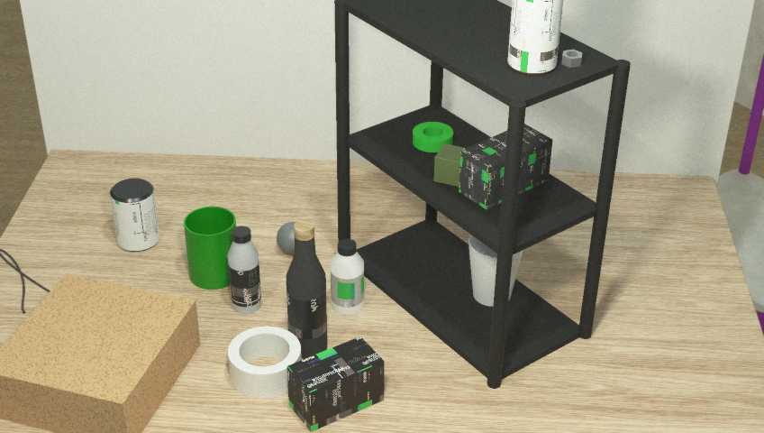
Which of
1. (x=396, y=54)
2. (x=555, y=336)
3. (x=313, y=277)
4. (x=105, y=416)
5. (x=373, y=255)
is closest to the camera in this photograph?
(x=105, y=416)

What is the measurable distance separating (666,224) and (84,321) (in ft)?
3.419

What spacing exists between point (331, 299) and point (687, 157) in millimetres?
778

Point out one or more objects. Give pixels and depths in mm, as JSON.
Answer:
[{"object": "bottle", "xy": [347, 279], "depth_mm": 1844}, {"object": "box", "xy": [490, 166], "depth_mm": 1659}]

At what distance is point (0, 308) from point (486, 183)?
32.50 inches

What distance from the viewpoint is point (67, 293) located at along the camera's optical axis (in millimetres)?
1778

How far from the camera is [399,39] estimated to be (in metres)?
1.646

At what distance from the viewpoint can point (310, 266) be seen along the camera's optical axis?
1.710m

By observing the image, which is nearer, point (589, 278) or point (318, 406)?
point (318, 406)

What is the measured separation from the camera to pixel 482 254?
182.4cm

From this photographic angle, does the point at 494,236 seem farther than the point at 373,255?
No

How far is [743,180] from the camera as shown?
2960 mm

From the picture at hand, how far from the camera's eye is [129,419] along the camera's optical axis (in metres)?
1.611

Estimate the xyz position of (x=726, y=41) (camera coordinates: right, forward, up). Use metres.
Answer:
(0.619, 2.083, 0.313)

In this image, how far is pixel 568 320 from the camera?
1859mm

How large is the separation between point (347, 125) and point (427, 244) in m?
0.297

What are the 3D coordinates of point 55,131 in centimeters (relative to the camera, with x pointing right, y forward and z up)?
(-64.2, 228.1, 16.7)

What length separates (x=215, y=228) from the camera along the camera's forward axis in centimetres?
196.5
